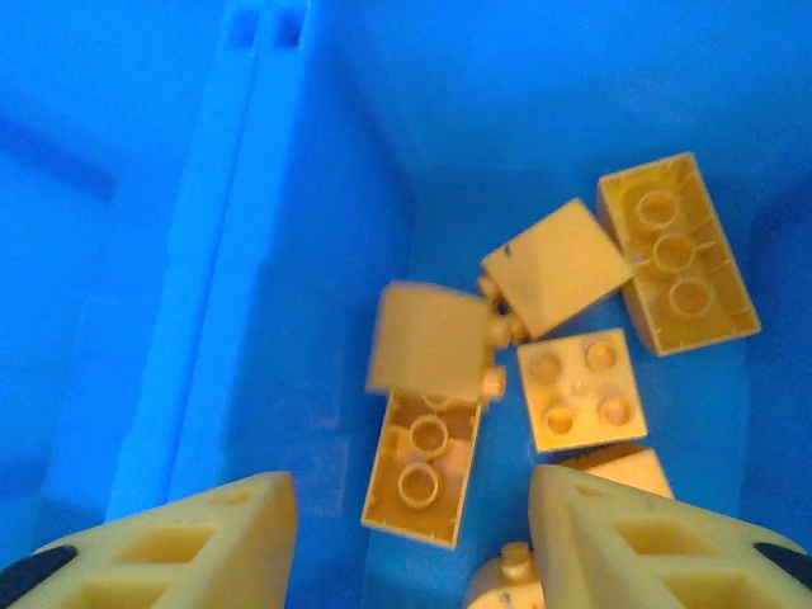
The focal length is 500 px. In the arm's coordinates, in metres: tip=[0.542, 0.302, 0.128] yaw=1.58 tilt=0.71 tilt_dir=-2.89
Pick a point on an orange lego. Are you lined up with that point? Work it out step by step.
Orange lego: pixel (687, 297)
Going straight down, the gripper lands at: (454, 467)
Error right in the image ≈ 0.076 m
Error up in the image ≈ 0.051 m
Image right, in the arm's axes = (cos(yaw), sin(yaw)) = (cos(1.58), sin(1.58)) = (-0.009, 1.000)
Image up, in the arm's axes = (-sin(yaw), cos(yaw)) = (-1.000, -0.009)
Move = error right × image right + error up × image up = 0.076 × (-0.009, 1.000) + 0.051 × (-1.000, -0.009) = (-0.052, 0.076) m
New position = tip + move = (0.542, 0.302) + (-0.052, 0.076) = (0.490, 0.378) m
Length of the move = √((-0.052)² + 0.076²) = 0.092 m
Lined up (within 0.02 m)? 0.092 ≥ 0.02, so no
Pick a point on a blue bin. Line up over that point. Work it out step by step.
Blue bin: pixel (187, 314)
Going straight down, the gripper lands at: (454, 467)
Error right in the image ≈ -0.042 m
Error up in the image ≈ 0.034 m
Image right, in the arm's axes = (cos(yaw), sin(yaw)) = (cos(1.58), sin(1.58)) = (-0.009, 1.000)
Image up, in the arm's axes = (-sin(yaw), cos(yaw)) = (-1.000, -0.009)
Move = error right × image right + error up × image up = -0.042 × (-0.009, 1.000) + 0.034 × (-1.000, -0.009) = (-0.034, -0.042) m
New position = tip + move = (0.542, 0.302) + (-0.034, -0.042) = (0.508, 0.260) m
Length of the move = √((-0.034)² + (-0.042)²) = 0.054 m
Lined up to begin with (within 0.02 m)? 0.054 ≥ 0.02, so no
